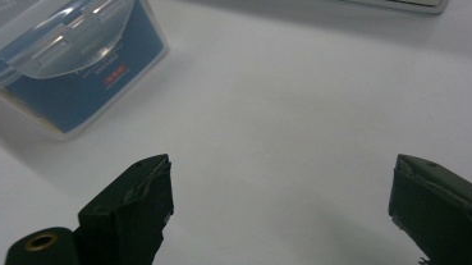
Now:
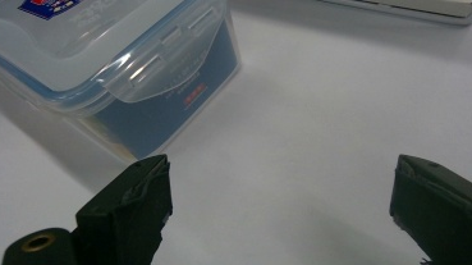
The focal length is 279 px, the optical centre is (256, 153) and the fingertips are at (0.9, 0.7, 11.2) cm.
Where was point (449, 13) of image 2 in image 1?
[416, 2]
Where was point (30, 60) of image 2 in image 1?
out of view
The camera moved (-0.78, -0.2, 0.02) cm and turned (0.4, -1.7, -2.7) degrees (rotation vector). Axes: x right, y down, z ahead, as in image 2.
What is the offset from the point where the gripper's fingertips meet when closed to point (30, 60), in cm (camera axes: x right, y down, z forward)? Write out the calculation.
Same point in image 1: out of view, so can't triangulate
Depth ≈ 13.9 cm
Right of the camera ≈ -11.4 cm
Down from the camera ≈ -4.7 cm
Offset = (right, down, depth) − fingertips = (-11.4, -4.7, 13.9) − (0.9, 0.7, 11.2) = (-12.3, -5.4, 2.7) cm
If I closed now, would that point be between the fingertips? no
